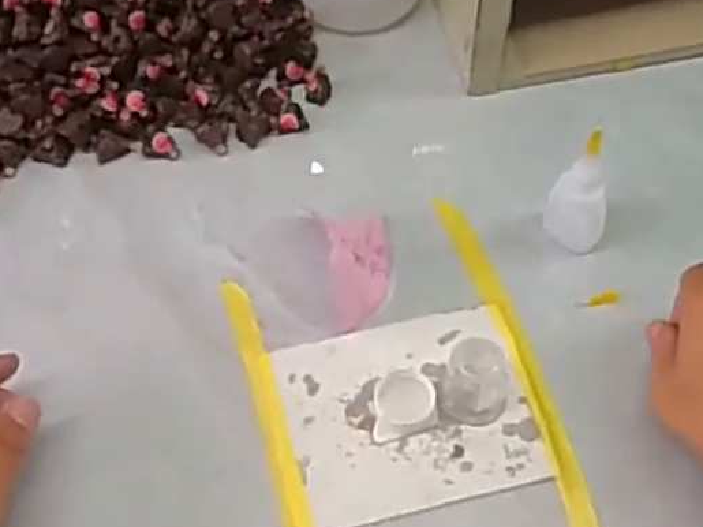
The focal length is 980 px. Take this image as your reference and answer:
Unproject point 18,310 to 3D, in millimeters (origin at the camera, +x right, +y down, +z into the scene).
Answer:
(-192, 27, 564)

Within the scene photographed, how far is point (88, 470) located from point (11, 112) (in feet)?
0.787

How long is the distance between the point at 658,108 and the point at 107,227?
35.2cm

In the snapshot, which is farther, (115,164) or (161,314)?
(115,164)

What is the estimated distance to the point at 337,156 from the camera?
0.616m

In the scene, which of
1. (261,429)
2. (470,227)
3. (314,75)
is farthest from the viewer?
(314,75)

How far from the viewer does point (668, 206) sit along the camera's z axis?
1.936 ft

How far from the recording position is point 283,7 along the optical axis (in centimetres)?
66.5

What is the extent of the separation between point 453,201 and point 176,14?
22.0 centimetres

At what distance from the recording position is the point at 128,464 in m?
0.509

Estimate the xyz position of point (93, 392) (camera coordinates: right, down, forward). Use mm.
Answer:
(-140, 70, 532)

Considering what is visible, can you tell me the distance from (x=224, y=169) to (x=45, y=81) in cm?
12.7

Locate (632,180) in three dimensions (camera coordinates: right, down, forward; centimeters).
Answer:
(17.2, -5.0, 60.1)

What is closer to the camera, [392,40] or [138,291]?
[138,291]

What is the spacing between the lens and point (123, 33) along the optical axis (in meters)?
0.628

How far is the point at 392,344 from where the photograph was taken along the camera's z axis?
545 millimetres

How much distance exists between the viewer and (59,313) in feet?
1.841

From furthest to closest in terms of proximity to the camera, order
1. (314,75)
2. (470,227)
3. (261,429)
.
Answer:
(314,75), (470,227), (261,429)

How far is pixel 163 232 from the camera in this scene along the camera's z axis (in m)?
0.592

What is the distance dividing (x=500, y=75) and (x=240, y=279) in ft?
0.723

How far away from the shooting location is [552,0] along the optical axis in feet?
2.240

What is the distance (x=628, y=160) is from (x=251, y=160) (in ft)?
0.768

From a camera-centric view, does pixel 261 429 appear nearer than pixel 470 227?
Yes
